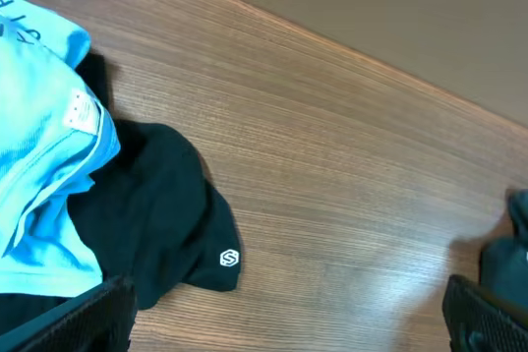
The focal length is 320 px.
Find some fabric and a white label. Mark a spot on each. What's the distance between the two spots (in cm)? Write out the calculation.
Fabric: at (46, 132), depth ≈ 21.9 cm
White label: at (81, 119), depth ≈ 22.6 cm
Difference in the image plane ≈ 2.2 cm
Depth difference = 22.6 − 21.9 = 0.7 cm
Distance = √(difference in the image plane² + depth difference²) = √(2.2² + 0.7²) = 2.3 cm
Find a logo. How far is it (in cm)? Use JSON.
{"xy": [229, 256], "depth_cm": 31.4}
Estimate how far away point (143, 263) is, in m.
0.270
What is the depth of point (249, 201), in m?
0.350
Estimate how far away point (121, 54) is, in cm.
32.9
